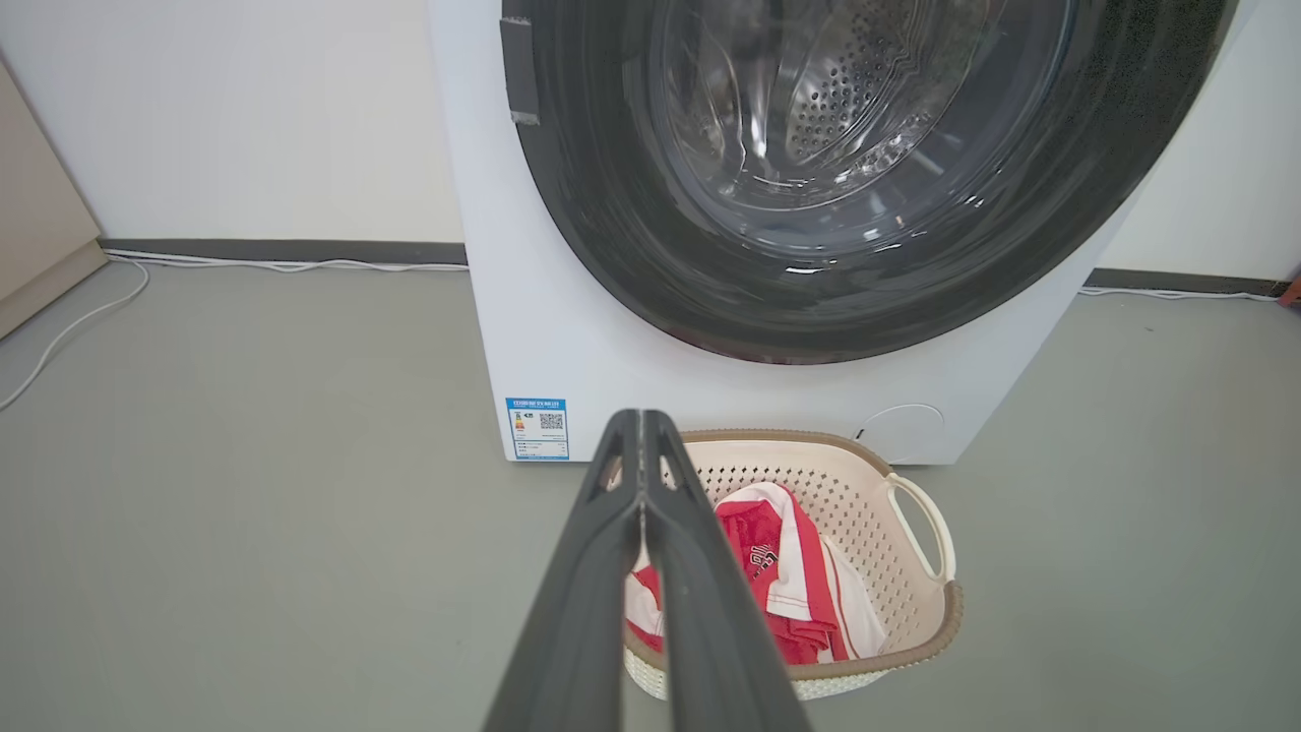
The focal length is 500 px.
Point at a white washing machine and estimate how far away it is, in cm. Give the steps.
Location: (793, 189)
Edges: (465, 231), (1113, 231)
Apparent size = 1113 - 465 = 648 px
True size ≈ 59.1 cm
Depth = focal length · true size / apparent size = 500 · 59.1 / 648 = 45.6 cm
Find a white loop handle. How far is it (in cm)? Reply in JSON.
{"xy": [896, 479], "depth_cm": 49.8}
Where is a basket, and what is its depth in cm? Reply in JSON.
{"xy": [842, 481], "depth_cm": 52.4}
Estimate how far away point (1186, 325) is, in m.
0.998
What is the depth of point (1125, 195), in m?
0.377
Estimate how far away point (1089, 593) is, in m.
0.555
